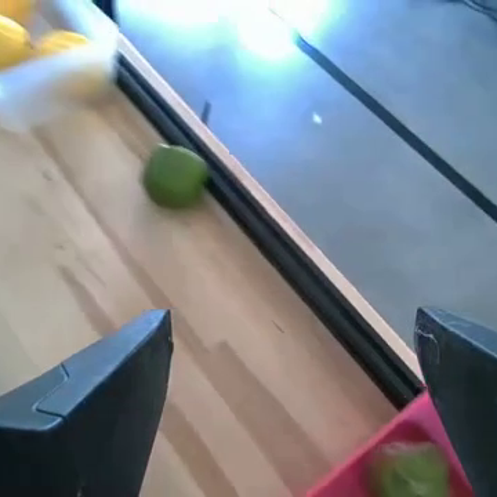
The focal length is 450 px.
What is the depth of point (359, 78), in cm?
199.0
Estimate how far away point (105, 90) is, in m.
0.42
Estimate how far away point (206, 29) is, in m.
1.99
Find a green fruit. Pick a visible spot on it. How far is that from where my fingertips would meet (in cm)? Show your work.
Where the fingertips would meet: at (303, 325), depth ≈ 10.9 cm
Green fruit: at (177, 176), depth ≈ 35.4 cm
Forward = object depth - fingertip depth = 35.4 - 10.9 = 24.5 cm
Right of the fingertips ≈ -7.6 cm
Down from the fingertips ≈ -7.6 cm
Straight-line distance = sqrt(forward^2 + right^2 + down^2) = sqrt(24.5^2 + (-7.6)^2 + (-7.6)^2) = 26.8 cm
